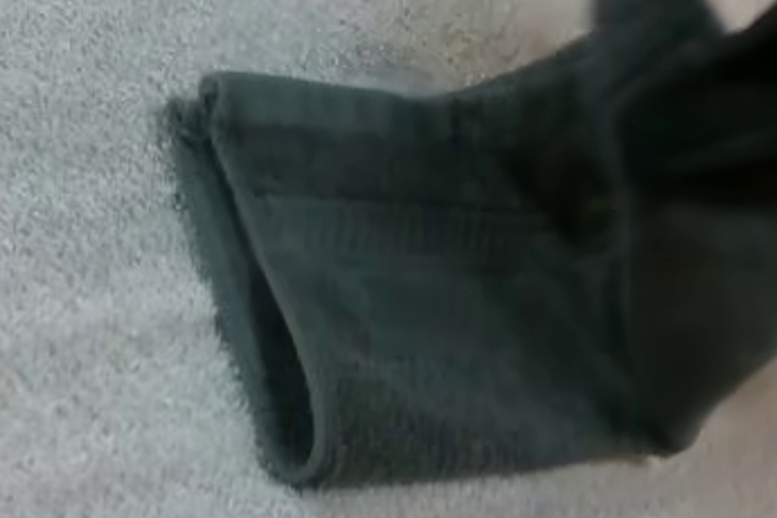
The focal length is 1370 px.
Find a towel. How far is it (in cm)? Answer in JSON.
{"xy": [453, 284], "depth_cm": 42.4}
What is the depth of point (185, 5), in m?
0.399
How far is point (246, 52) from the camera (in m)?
0.407
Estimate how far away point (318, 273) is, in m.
0.393
